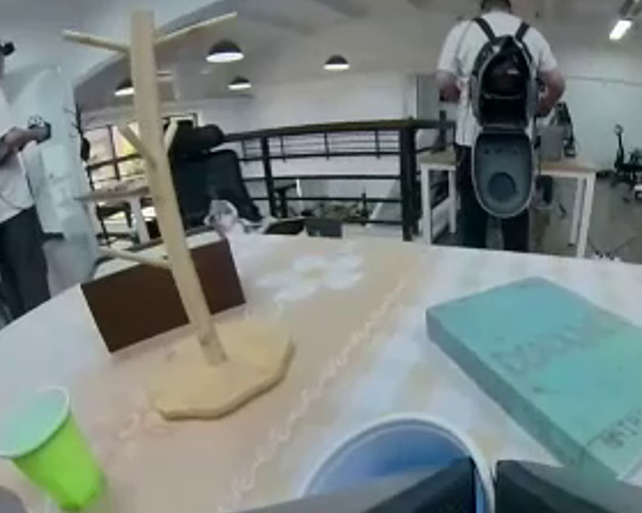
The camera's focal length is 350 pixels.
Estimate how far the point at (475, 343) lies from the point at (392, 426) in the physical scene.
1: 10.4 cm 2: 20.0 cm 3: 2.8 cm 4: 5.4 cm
2
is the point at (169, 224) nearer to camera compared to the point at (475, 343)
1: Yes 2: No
2
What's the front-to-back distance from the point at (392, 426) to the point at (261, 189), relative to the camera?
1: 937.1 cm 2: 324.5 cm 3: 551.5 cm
2
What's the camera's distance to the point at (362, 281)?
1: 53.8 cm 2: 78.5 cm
1
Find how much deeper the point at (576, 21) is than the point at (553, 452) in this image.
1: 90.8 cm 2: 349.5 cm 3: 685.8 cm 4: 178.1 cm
2
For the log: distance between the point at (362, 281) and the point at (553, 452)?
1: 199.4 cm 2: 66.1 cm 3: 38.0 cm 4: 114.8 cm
3
